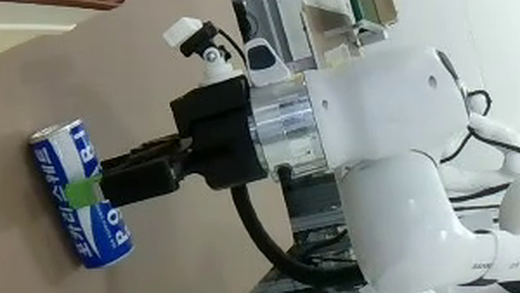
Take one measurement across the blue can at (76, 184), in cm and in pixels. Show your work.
True span ~ 13.6 cm
Edges: (52, 127), (110, 262)
Span in the image = sqrt((110 - 52)**2 + (262 - 127)**2) = 147 px
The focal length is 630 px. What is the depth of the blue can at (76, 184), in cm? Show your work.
Depth = focal length * true span / span in the image = 630 * 13.6 / 147 = 58.3 cm
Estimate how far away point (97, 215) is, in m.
0.557
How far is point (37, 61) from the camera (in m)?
0.580
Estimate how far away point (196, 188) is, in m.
0.855
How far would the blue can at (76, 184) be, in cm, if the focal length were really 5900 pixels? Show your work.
Depth = focal length * true span / span in the image = 5900 * 13.6 / 147 = 545.9 cm
